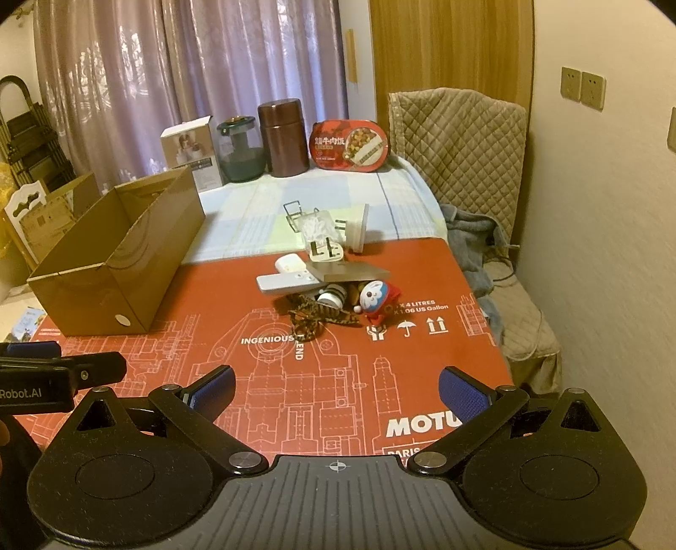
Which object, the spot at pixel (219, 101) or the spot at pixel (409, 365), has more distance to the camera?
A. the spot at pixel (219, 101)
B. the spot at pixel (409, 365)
A.
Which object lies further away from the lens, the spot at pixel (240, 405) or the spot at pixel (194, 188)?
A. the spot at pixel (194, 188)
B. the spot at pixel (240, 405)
A.
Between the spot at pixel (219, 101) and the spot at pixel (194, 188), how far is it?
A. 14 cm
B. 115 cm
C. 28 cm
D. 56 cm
B.
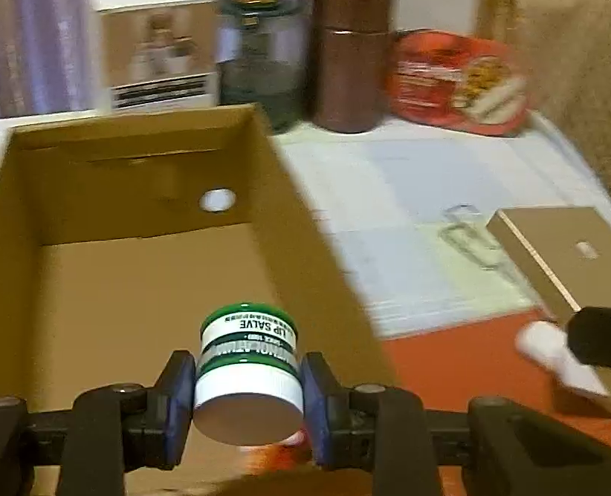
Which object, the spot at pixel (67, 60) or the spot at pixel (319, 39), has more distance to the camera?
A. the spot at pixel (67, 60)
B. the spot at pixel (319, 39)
A.
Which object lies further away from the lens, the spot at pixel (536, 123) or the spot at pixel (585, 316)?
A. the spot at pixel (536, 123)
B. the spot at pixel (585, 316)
A.
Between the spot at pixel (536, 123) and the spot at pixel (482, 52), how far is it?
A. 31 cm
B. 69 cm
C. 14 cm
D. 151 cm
C.
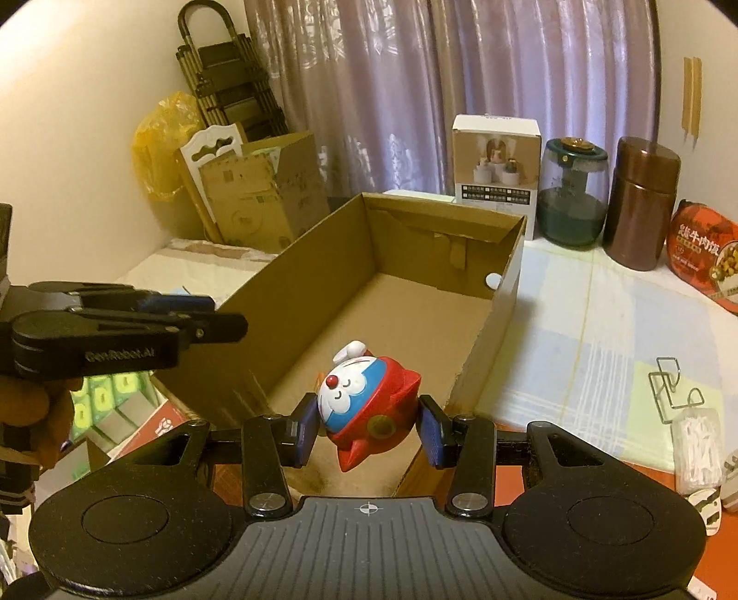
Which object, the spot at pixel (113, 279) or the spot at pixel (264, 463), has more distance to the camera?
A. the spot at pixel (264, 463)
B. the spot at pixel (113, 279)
B.
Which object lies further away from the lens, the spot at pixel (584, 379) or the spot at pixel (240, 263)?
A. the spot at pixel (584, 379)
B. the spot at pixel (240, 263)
B.
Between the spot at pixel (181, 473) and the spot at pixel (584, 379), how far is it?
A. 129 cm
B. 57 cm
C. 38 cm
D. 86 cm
C.
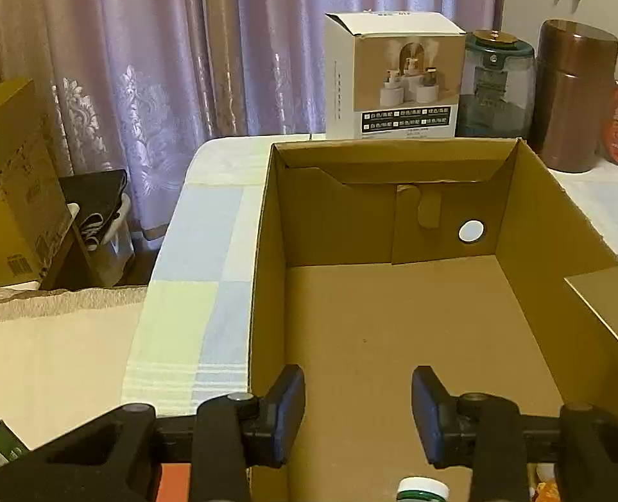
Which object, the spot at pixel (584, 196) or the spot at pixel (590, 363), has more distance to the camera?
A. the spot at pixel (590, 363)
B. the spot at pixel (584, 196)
B.
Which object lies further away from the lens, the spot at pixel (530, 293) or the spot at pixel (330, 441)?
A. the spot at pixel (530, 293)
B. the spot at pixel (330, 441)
A.
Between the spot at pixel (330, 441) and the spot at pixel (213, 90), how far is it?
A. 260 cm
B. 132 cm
B.
